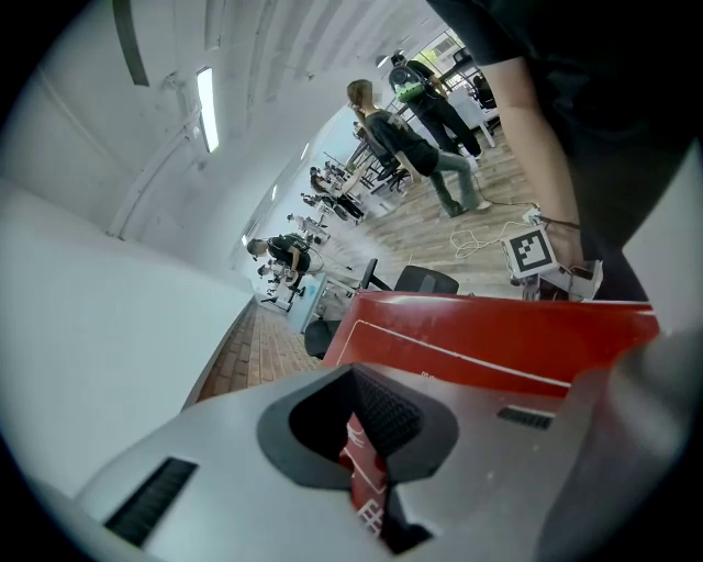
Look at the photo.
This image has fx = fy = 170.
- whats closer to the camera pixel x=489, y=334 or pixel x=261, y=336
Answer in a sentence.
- Weighing pixel x=489, y=334 against pixel x=261, y=336 for camera distance, the nearer is pixel x=489, y=334.
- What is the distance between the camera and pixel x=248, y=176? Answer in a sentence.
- From the viewpoint of this photo, pixel x=248, y=176 is 219.8 cm away.
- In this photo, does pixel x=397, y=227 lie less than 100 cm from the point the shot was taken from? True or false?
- false
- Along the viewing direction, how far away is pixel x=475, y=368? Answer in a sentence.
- Pixel x=475, y=368 has a depth from the camera of 6.5 cm.
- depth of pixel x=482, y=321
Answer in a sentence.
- The depth at pixel x=482, y=321 is 7.2 cm.
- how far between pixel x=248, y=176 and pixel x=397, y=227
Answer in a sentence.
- The segment joining pixel x=248, y=176 and pixel x=397, y=227 has a length of 260.6 cm.
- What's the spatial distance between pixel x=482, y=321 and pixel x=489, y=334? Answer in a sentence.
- The distance of pixel x=482, y=321 from pixel x=489, y=334 is about 0.8 cm.
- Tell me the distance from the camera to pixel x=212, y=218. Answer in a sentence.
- The depth at pixel x=212, y=218 is 217.2 cm.
